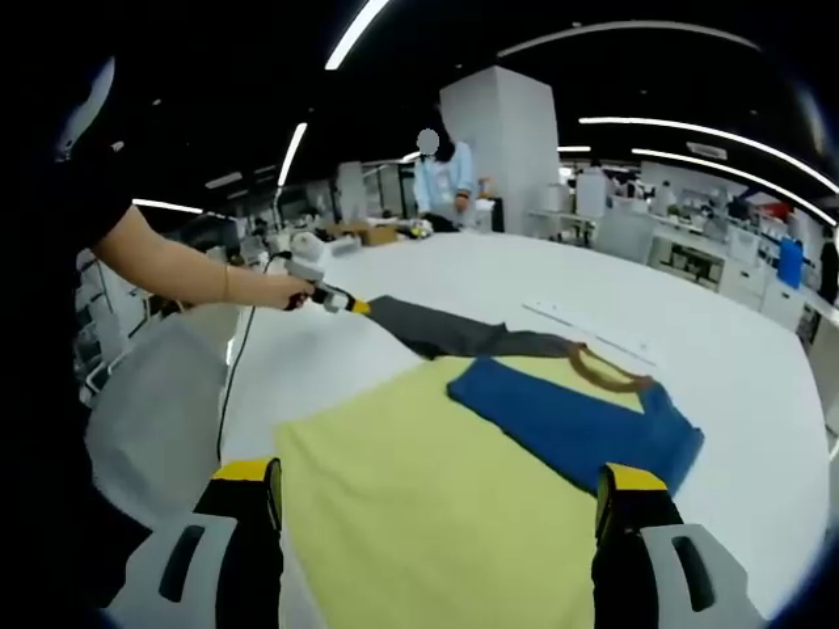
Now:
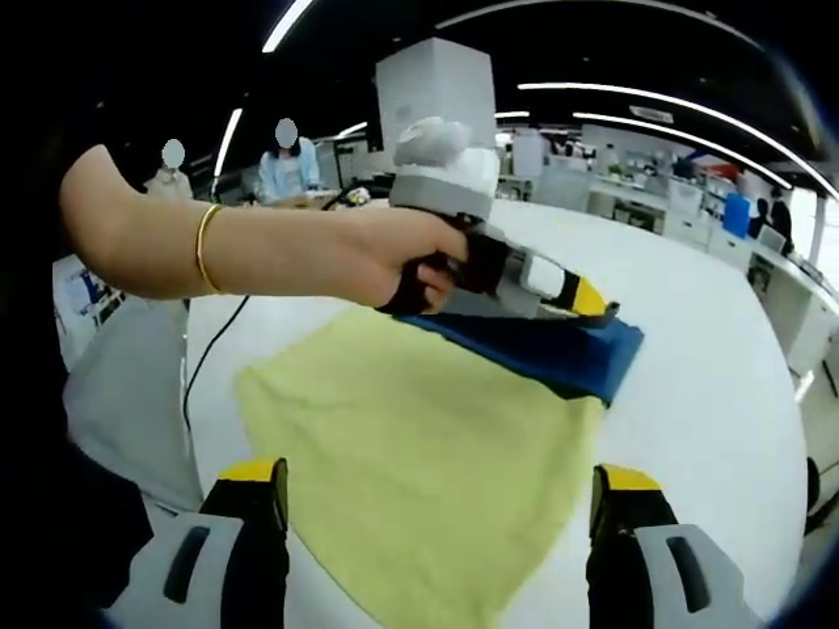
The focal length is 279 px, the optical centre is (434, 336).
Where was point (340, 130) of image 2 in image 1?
[404, 154]
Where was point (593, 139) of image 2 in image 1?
[651, 176]
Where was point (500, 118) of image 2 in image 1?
[562, 152]
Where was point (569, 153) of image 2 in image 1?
[631, 194]
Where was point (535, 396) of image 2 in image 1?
[581, 506]
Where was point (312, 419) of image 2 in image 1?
[345, 496]
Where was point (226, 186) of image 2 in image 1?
[289, 197]
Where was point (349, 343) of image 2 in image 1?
[394, 413]
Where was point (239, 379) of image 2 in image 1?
[273, 427]
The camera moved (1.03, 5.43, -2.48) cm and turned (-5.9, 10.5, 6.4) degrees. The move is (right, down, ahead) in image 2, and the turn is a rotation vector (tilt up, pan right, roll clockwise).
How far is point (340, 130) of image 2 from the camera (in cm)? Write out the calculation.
Same point in image 1: (404, 154)
Lens distortion: too large to triangulate
Depth by eye: about 412.3 cm
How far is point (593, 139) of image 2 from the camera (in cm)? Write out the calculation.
Same point in image 1: (651, 176)
Lens distortion: too large to triangulate
Depth by eye: about 413.2 cm
